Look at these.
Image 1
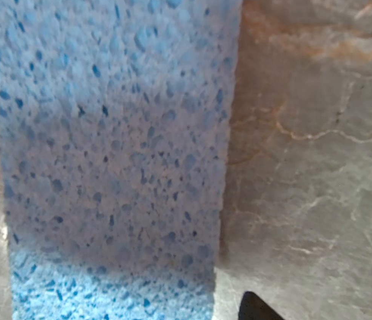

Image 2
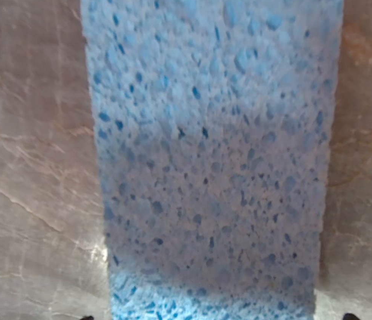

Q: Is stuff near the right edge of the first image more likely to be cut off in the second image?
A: Yes.
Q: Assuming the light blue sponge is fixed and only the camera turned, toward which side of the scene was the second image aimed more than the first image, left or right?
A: Left.
